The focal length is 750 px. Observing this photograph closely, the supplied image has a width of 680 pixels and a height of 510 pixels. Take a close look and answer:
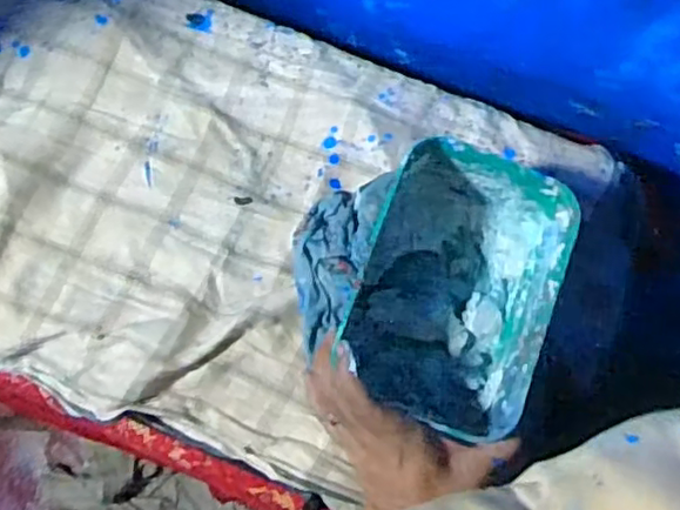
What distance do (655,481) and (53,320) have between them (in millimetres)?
527

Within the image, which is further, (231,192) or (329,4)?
(329,4)

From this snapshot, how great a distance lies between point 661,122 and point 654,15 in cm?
13.7

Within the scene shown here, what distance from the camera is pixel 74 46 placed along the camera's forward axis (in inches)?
27.90

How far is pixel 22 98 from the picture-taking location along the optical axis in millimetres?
704

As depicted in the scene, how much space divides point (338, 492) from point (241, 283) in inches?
7.66

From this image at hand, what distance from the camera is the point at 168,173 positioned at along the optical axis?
696 mm

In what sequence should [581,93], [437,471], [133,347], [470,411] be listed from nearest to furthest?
[437,471] < [470,411] < [133,347] < [581,93]

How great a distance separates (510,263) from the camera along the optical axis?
62.3cm

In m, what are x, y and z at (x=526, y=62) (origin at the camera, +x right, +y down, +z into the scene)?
(0.189, -0.194, 0.754)

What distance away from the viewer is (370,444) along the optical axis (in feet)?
1.70

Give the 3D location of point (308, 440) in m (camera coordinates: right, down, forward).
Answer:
(-0.026, 0.155, 0.634)

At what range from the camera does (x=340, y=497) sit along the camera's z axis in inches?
24.65

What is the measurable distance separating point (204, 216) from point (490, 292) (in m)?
0.26

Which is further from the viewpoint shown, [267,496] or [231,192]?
[267,496]

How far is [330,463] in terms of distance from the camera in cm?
62.7

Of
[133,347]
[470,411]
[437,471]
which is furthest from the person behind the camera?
[133,347]

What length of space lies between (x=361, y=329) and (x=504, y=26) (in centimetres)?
34.0

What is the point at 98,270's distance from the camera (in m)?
0.69

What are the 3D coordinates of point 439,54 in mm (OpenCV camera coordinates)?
(105, -210, 788)

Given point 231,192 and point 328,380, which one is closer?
point 328,380

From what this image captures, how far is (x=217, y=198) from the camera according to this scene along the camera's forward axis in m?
0.68

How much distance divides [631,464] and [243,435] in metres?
0.40
